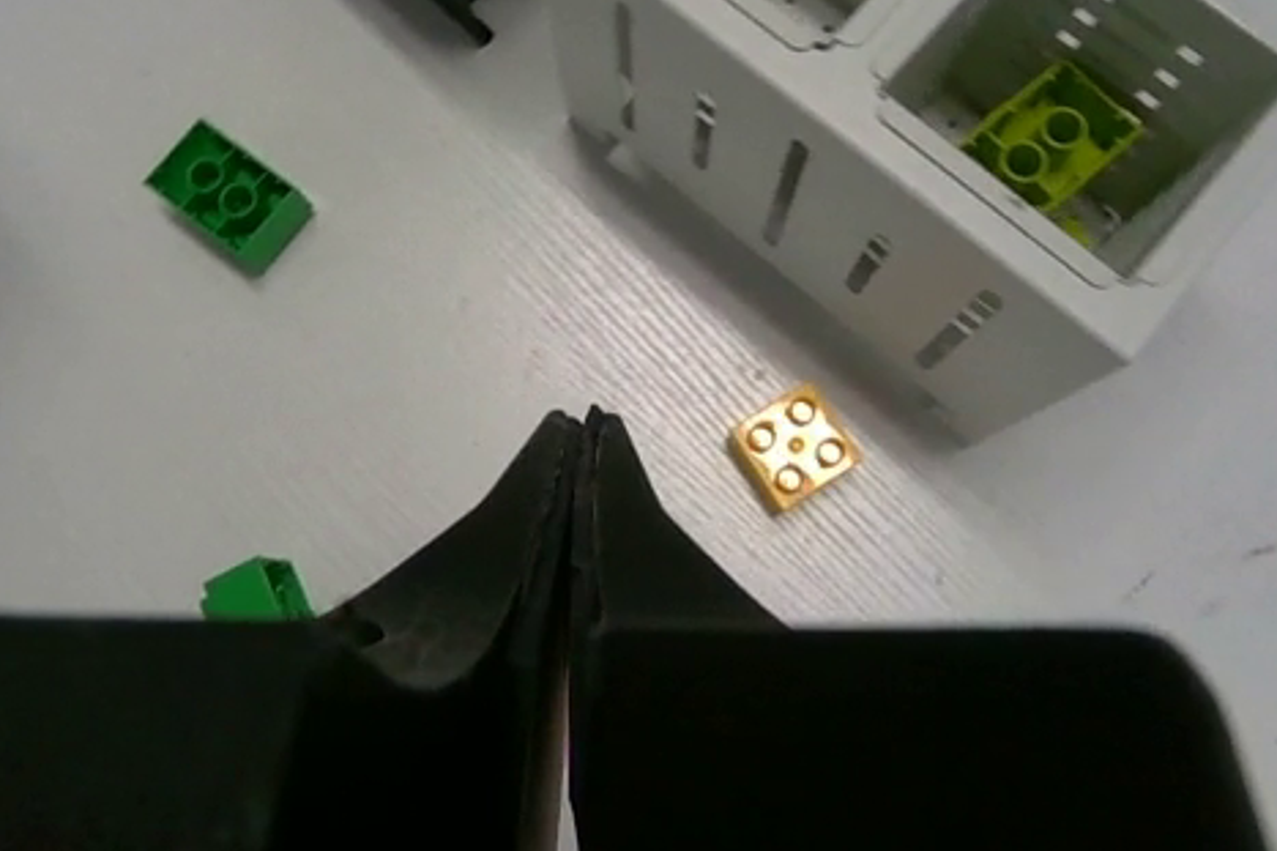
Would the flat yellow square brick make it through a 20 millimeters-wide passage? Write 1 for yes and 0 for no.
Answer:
0
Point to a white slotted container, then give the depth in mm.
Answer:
<739, 168>, 320 millimeters
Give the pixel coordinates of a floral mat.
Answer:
I can't answer that: there isn't a floral mat in the photo.
